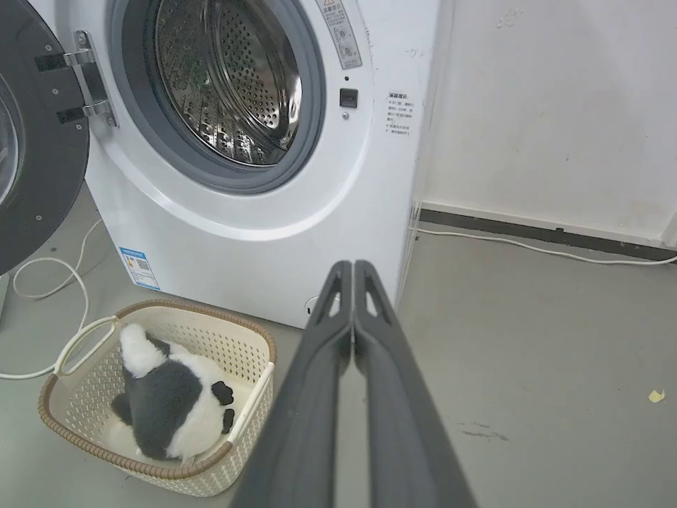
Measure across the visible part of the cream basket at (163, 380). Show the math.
True size ≈ 25.5 cm
Endpoints: (125, 470), (195, 306)
Size in pixels = √((195 - 125)² + (470 - 306)²) = 178 px
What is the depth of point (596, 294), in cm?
84.6
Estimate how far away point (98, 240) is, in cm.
101.0
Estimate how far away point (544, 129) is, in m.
0.854
